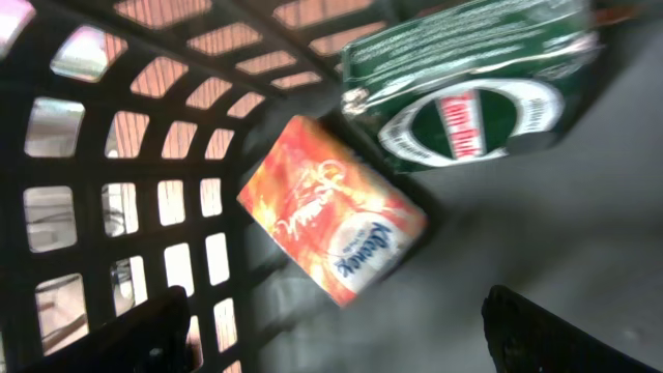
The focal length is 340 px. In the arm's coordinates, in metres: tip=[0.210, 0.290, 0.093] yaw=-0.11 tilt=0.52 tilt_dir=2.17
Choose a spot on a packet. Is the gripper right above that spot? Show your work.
Packet: pixel (344, 223)
Going straight down, the gripper lands at: (371, 261)
Error right in the image: about -0.012 m
Error up in the image: about 0.016 m
Image right, in the arm's axes = (cos(yaw), sin(yaw)) = (cos(-0.11), sin(-0.11)) = (0.994, -0.110)
Image up, in the arm's axes = (-sin(yaw), cos(yaw)) = (0.110, 0.994)
Move = error right * image right + error up * image up = -0.012 * (0.994, -0.110) + 0.016 * (0.110, 0.994) = (-0.010, 0.017) m
Target = tip + move = (0.210, 0.290) + (-0.010, 0.017) = (0.200, 0.307) m
Length of the move = sqrt((-0.010)^2 + 0.017^2) = 0.01972 m
Lined up (within 0.02 m)? 0.01972 < 0.02, so yes
